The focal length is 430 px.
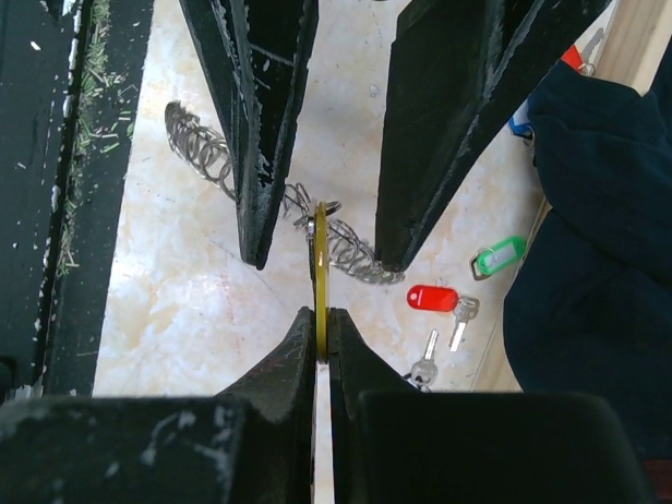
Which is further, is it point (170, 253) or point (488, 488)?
point (170, 253)

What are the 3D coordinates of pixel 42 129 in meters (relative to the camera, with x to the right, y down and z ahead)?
(-0.198, -0.083, 0.288)

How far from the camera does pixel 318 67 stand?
32.0 centimetres

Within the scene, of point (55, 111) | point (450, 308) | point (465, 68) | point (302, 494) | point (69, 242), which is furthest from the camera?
point (450, 308)

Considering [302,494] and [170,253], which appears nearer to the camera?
[302,494]

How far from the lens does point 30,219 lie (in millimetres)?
297

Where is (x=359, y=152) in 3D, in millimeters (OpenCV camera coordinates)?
(19, -79, 340)

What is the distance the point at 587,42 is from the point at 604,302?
8.88 inches

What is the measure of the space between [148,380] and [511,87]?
1.119 ft

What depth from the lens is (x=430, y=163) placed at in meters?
0.104

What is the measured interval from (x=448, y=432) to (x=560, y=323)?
1.078 feet

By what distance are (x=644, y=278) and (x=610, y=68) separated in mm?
175

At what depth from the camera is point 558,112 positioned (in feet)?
1.097

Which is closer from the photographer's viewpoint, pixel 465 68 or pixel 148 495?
pixel 148 495

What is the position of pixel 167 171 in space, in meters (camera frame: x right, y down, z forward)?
(-0.123, -0.058, 0.312)

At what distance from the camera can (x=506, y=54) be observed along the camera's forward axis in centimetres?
8.4

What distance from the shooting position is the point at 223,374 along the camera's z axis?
0.352 m

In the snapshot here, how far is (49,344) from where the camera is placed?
0.333m

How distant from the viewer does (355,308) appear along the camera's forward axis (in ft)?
1.200

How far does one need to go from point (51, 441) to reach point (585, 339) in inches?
12.46

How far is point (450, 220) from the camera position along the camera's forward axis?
368mm

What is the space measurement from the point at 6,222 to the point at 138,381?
14.9 centimetres

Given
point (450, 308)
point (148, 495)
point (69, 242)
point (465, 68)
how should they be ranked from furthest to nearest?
point (450, 308)
point (69, 242)
point (465, 68)
point (148, 495)
